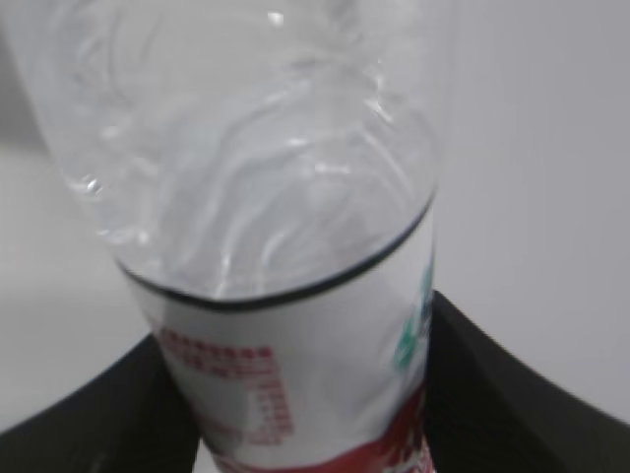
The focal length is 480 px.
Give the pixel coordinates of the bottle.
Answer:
(284,196)

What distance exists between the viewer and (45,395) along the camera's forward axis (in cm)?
20.5

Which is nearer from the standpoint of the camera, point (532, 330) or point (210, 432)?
point (210, 432)

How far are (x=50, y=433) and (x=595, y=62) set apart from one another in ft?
1.123

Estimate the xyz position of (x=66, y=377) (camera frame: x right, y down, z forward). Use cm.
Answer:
(-10.9, 6.9, 21.3)

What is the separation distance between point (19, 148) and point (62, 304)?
0.236ft

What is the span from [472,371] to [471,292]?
27.0 centimetres

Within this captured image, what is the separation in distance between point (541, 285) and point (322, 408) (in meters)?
0.289

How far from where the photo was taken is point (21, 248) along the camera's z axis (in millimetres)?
209

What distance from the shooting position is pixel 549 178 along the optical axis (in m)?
0.315

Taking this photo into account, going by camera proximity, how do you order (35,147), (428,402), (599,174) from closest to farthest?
(428,402), (35,147), (599,174)

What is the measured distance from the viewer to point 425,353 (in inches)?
3.90

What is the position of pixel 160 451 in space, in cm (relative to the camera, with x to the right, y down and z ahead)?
(-2.5, 3.8, 7.9)

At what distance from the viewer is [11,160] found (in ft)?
0.693

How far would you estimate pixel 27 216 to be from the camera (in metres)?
0.213

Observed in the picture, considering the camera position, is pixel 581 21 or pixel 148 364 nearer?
pixel 148 364

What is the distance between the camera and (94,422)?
0.069 m

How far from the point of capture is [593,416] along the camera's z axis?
6.8 cm
